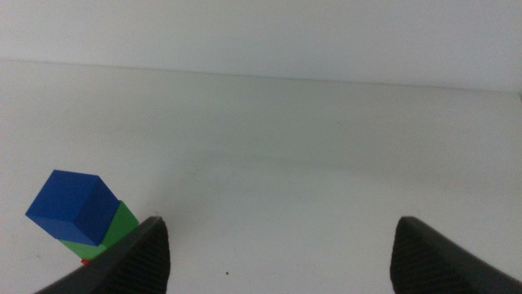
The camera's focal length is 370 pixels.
[request] Find which of the green cube seen at (124, 223) and the blue cube seen at (75, 204) is closer to the robot's fingertips. Reply in plain English.
[reply] Of the green cube seen at (124, 223) and the blue cube seen at (75, 204), the fingers are closer to the blue cube.
